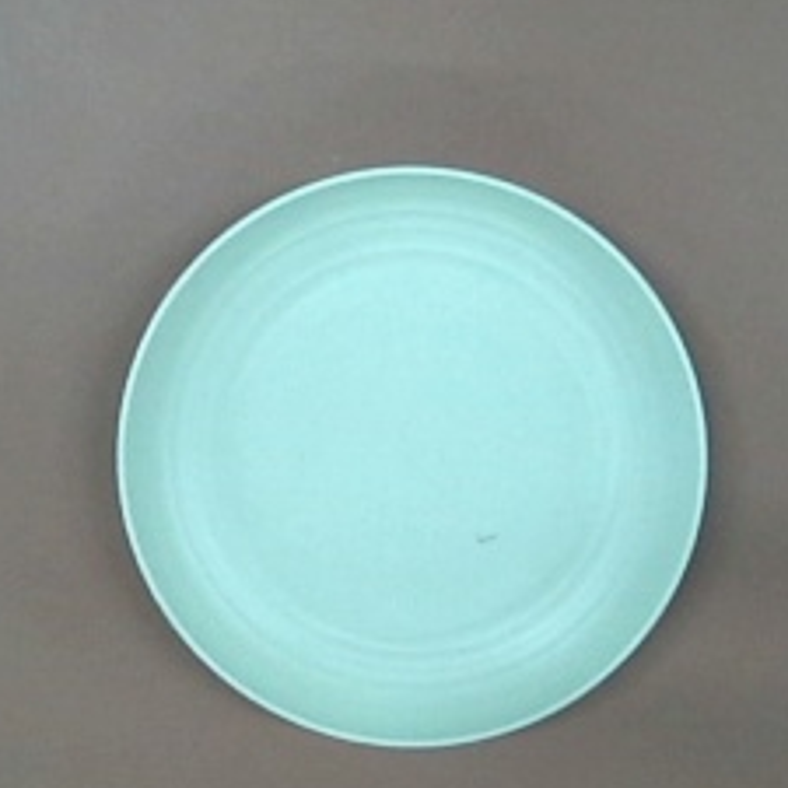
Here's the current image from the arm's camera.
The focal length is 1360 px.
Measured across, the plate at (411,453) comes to 23.0 centimeters.
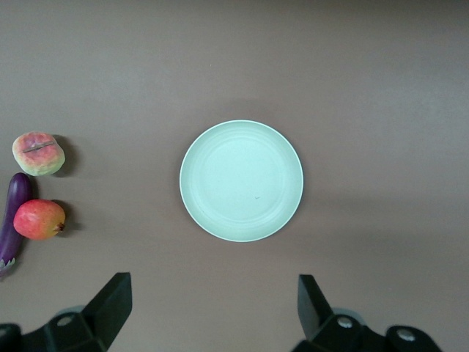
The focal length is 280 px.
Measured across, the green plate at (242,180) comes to 22.9 centimeters.
